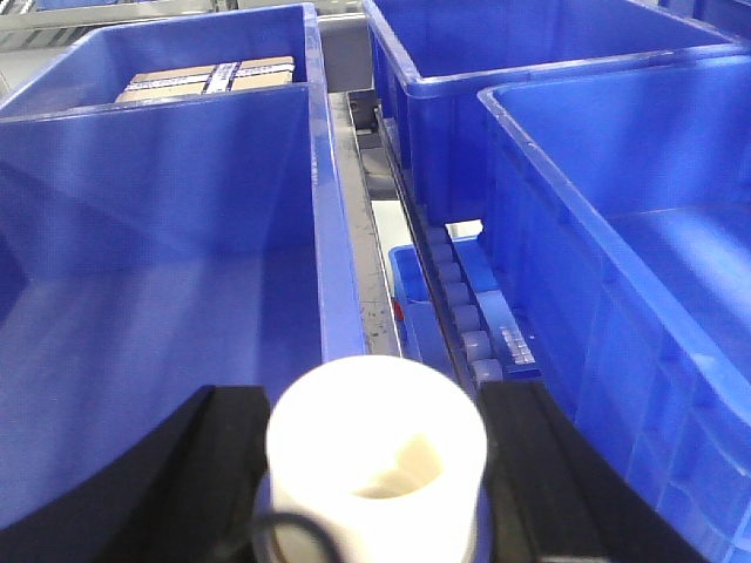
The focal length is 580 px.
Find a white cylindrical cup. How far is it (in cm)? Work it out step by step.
Position in the image: (376, 458)
Endpoints: (268, 459), (486, 459)
Span in the image = 486 - 268 = 218 px
Real span ≈ 3.3 cm
Depth = focal length × real span / span in the image = 580 × 3.3 / 218 = 8.8 cm
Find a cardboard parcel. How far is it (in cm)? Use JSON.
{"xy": [212, 79], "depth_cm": 88.4}
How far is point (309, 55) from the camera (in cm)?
64.1
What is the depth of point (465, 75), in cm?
55.8
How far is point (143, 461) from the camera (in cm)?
8.6
